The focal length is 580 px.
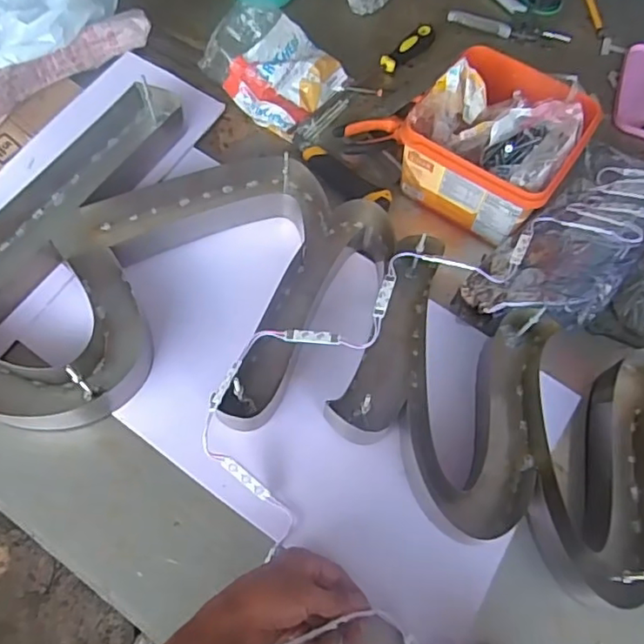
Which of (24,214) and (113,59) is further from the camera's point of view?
(113,59)

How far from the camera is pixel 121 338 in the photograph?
0.667 metres

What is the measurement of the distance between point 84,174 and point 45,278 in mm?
156

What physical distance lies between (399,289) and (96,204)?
385 millimetres

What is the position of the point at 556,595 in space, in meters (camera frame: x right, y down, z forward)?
(0.231, 0.269, 0.577)

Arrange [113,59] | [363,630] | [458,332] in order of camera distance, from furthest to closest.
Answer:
[113,59]
[458,332]
[363,630]

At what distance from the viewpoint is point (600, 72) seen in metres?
0.896

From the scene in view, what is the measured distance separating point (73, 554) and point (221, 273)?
335 millimetres

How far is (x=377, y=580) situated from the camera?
1.858 ft

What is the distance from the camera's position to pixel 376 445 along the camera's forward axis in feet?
2.047

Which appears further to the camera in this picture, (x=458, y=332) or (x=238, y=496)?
(x=458, y=332)

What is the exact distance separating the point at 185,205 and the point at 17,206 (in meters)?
0.200

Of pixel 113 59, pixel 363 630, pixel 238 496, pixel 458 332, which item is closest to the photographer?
pixel 363 630

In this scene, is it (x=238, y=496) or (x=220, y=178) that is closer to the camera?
(x=238, y=496)

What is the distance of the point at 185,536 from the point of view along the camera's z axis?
0.590 metres

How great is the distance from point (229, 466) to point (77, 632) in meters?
0.926

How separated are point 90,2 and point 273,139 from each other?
1.069 feet

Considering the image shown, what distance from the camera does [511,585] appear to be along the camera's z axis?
0.585 m

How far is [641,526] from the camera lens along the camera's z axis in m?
0.598

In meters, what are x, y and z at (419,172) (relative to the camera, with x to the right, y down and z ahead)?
(0.122, -0.187, 0.724)

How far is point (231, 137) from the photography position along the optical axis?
0.817m

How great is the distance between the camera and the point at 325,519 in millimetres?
591

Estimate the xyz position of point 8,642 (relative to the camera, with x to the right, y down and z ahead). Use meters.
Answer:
(-0.648, 0.662, 1.222)
